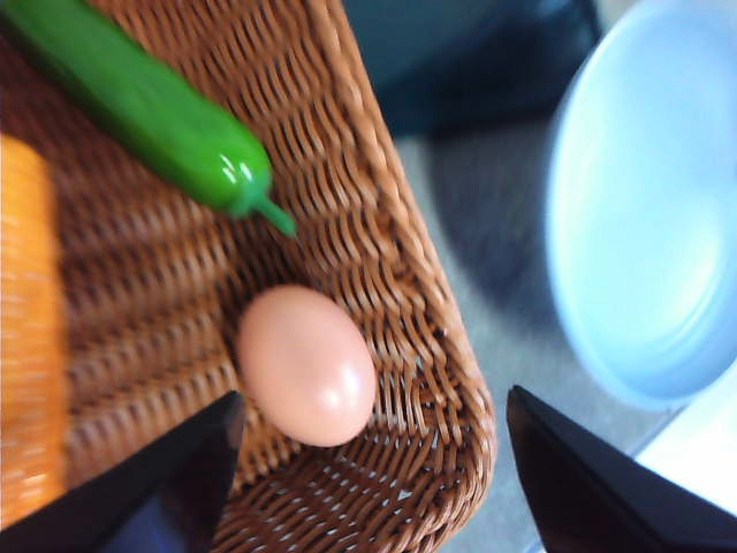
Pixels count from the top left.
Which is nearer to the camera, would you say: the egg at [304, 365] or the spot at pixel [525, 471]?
the spot at pixel [525, 471]

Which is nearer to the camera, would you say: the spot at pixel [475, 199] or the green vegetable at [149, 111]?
the green vegetable at [149, 111]

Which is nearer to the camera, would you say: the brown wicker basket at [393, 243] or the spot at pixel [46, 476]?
the spot at pixel [46, 476]

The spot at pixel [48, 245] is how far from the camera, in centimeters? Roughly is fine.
14 cm

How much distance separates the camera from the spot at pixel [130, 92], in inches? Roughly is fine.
7 in

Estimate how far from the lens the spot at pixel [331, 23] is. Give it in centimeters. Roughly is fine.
19 cm

